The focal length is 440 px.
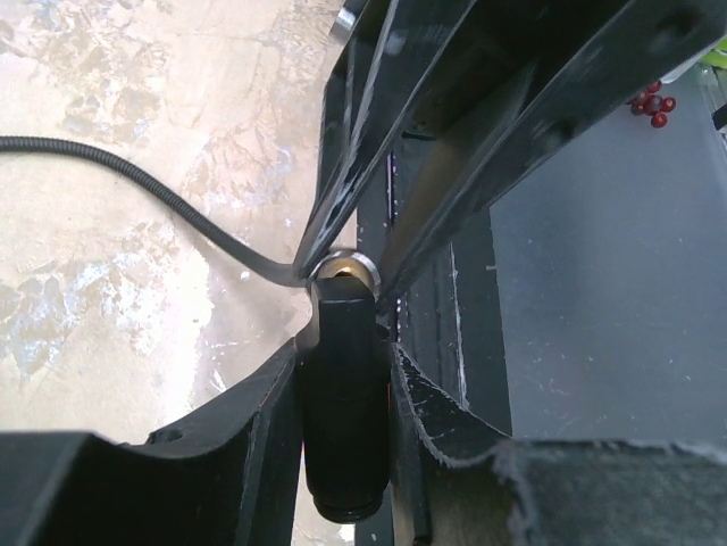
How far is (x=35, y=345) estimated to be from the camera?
0.355m

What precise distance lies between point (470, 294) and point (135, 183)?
13.75 inches

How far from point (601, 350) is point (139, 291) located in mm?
464

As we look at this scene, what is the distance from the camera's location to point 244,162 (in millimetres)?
461

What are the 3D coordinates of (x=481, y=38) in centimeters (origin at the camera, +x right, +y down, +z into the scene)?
(3.2, -7.0, 12.9)

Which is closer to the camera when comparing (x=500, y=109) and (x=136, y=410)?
(x=500, y=109)

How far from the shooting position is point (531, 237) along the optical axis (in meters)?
0.503

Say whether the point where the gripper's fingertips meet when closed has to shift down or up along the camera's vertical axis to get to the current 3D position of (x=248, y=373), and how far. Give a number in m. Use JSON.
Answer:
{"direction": "down", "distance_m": 0.060}

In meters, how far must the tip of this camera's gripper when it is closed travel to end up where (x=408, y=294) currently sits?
0.302

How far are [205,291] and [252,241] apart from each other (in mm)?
66

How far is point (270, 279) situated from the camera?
1.385 ft

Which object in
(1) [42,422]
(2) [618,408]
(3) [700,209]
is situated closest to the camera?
(1) [42,422]

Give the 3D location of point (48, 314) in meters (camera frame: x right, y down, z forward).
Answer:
(-0.269, 0.032, 0.365)

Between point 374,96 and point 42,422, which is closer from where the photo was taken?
point 374,96

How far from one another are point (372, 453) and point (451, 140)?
10.3 centimetres

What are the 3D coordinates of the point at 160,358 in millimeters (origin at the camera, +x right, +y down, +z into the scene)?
(-179, 70, 374)

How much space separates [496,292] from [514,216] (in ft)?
0.330

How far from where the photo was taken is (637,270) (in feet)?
1.715

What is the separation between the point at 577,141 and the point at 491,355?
32.8 centimetres

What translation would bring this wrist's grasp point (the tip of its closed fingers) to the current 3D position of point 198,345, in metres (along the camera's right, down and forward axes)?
(-0.142, 0.035, 0.237)

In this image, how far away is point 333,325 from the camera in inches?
4.09

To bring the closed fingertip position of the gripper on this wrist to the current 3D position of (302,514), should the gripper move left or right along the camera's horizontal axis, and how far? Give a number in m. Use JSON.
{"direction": "left", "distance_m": 0.047}

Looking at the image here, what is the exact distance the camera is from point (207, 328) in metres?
0.392

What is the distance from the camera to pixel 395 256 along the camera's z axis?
0.449 feet

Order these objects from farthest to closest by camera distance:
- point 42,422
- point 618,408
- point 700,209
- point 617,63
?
point 700,209 > point 618,408 > point 42,422 > point 617,63

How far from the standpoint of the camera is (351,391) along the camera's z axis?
112 millimetres

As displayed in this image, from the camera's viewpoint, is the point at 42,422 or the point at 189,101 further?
the point at 189,101
